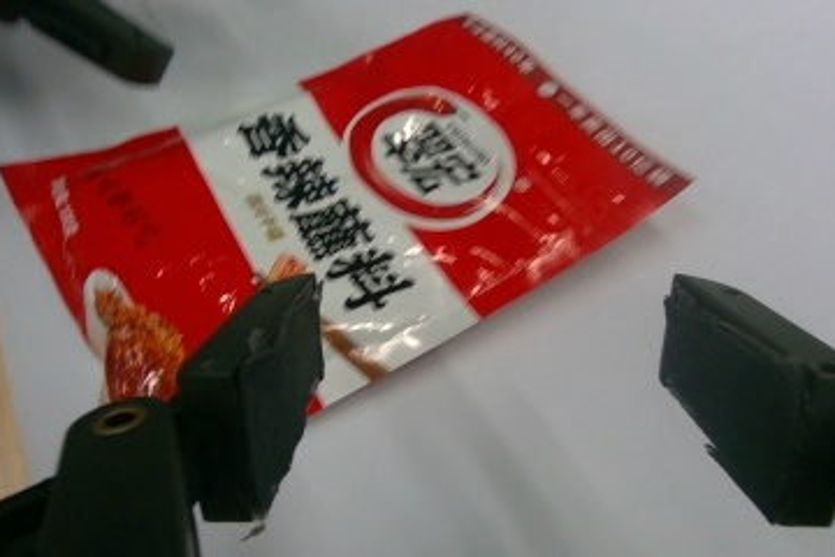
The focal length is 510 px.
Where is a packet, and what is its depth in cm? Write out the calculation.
Location: (423, 182)
Edges: (76, 315), (622, 134)
Apparent size = √((622 - 76)² + (315 - 134)²) = 575 px
Actual size ≈ 21.9 cm
Distance = focal length × actual size / apparent size = 510 × 21.9 / 575 = 19.4 cm
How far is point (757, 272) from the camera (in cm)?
20.7
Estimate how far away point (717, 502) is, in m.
0.160
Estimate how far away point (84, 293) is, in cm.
16.9
